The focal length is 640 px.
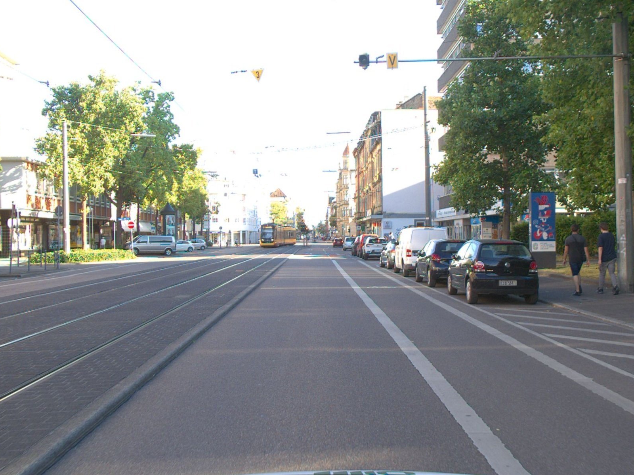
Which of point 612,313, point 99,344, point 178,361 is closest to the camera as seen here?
point 178,361

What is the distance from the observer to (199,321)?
11.7 meters

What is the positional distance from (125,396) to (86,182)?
173ft

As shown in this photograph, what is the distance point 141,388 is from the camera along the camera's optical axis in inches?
263

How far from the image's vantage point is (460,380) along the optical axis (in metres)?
7.23

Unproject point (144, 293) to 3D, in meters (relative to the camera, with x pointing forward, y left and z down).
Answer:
(18.19, 4.87, 1.52)

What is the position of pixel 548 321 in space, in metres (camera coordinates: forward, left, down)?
(11.99, -4.37, 1.51)

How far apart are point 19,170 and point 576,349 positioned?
5289 cm

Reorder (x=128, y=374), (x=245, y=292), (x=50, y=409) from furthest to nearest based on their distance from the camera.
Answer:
(x=245, y=292) > (x=128, y=374) > (x=50, y=409)

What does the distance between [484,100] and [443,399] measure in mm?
25842

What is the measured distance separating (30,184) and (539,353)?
54.4 meters

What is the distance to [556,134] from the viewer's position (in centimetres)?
2047

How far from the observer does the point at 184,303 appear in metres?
15.3

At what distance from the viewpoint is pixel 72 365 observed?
806 cm

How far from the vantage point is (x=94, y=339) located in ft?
33.5

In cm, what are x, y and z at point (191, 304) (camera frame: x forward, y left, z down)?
(1523, 297, 152)

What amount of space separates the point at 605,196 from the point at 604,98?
18.2 feet

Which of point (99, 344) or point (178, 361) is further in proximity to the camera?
point (99, 344)

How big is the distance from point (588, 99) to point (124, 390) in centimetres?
1609

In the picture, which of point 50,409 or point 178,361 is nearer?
point 50,409

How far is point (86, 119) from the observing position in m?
54.9

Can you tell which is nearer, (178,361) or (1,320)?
(178,361)

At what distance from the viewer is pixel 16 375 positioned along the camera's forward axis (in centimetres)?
761
